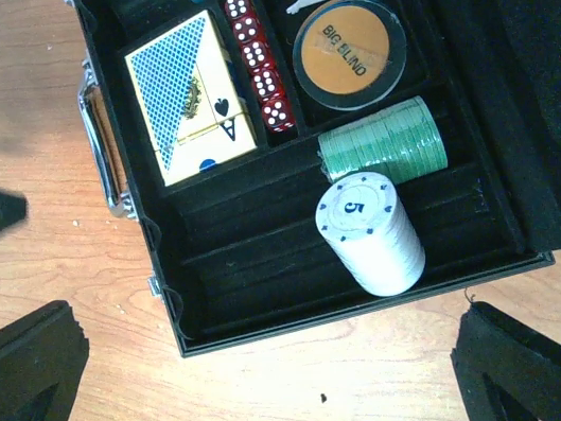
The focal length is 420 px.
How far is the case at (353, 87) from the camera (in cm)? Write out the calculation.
Actual span: about 26.5 cm
Endpoints: (93, 147), (516, 50)
Span in the image = sqrt((516 - 93)^2 + (147 - 50)^2) = 434 px
Distance from the camera = focal length * actual span / span in the image = 420 * 26.5 / 434 = 25.6 cm
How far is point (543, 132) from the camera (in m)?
0.179
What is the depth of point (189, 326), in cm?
24.8
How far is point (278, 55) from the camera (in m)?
0.244
